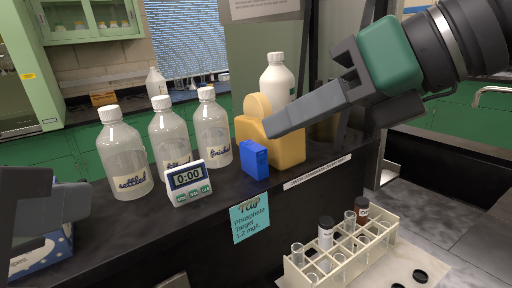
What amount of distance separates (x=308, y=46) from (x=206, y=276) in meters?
0.629

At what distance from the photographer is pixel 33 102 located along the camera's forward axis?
1.669 meters

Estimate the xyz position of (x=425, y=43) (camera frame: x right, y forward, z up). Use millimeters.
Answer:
(118, 182, 70)

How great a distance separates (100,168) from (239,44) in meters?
1.709

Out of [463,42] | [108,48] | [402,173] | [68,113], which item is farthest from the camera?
[108,48]

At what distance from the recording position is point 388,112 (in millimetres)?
212

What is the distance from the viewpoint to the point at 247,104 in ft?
1.897

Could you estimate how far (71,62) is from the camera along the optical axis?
234.9 centimetres

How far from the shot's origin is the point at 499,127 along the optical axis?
2.067 metres

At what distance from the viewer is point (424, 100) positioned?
20.9 centimetres

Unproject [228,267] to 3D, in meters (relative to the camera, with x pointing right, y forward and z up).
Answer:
(-0.053, 0.499, -0.237)

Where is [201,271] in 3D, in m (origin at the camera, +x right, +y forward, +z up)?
(-0.097, 0.464, -0.227)

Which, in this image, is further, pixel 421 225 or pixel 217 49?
pixel 217 49

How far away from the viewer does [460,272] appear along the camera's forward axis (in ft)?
1.766

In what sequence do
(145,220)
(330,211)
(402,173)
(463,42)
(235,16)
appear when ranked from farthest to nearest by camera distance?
(402,173) → (330,211) → (235,16) → (145,220) → (463,42)

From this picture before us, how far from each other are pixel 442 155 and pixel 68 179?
7.934 feet

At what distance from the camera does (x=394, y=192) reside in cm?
80.1

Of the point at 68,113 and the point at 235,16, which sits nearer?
the point at 235,16

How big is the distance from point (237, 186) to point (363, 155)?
35.0cm

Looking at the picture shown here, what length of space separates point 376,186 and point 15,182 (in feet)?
2.414

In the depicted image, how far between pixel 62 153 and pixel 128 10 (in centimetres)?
128.9

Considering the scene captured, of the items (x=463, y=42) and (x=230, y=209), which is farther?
(x=230, y=209)

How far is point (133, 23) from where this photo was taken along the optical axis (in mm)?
2266
